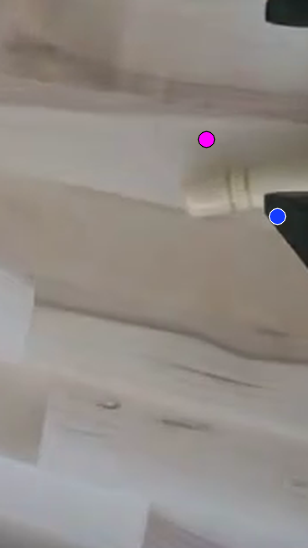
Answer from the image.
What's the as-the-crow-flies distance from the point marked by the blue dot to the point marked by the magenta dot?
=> Roughly 5.7 inches
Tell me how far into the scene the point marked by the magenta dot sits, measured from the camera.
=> Roughly 9.3 inches
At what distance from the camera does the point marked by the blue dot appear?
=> Roughly 3.9 inches
